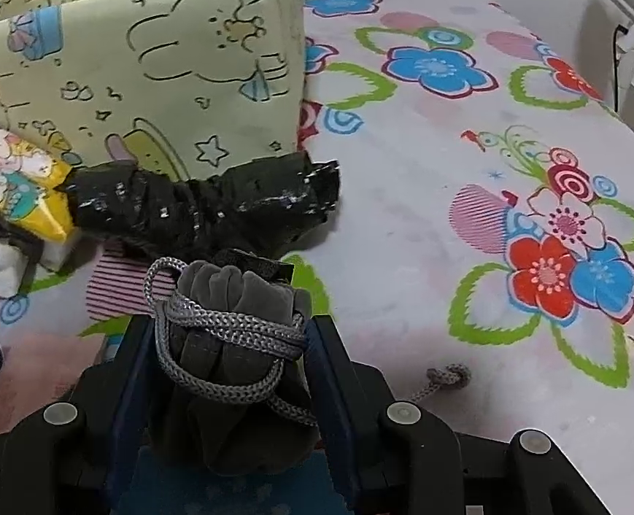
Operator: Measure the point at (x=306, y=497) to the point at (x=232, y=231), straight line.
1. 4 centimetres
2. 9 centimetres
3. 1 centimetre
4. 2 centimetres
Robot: 2. 9 centimetres
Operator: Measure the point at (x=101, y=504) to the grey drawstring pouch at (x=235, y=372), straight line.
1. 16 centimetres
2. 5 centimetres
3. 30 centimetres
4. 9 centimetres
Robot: 2. 5 centimetres
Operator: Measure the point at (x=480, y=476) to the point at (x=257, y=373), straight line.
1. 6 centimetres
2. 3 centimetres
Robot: 1. 6 centimetres
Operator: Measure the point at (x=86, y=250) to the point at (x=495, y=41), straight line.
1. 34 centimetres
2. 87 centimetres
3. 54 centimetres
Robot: 1. 34 centimetres
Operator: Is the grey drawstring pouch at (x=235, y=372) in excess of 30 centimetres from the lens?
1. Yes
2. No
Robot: 2. No
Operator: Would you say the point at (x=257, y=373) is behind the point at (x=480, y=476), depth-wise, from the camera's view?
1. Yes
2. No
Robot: 1. Yes
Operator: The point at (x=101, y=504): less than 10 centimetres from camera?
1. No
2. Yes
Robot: 2. Yes
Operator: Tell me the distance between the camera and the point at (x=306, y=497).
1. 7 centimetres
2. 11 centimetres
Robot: 2. 11 centimetres
